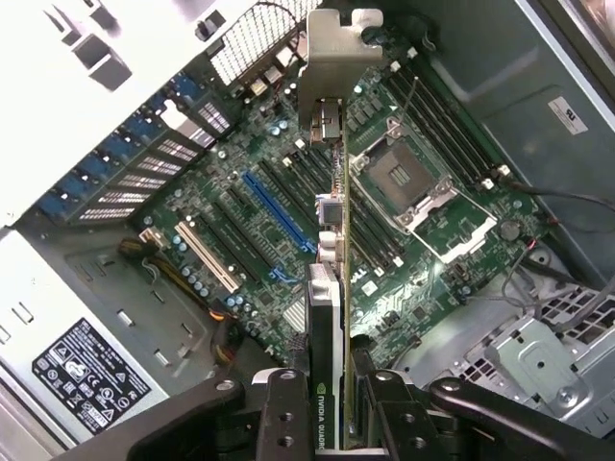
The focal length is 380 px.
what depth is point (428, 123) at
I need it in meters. Around 0.37 m.
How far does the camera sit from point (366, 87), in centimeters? Around 37 cm.
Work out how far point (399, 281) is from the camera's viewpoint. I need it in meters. Around 0.39 m.
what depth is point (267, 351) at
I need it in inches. Around 15 in.
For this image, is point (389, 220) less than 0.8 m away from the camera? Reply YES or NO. YES.
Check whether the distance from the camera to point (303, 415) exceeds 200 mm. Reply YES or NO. NO.
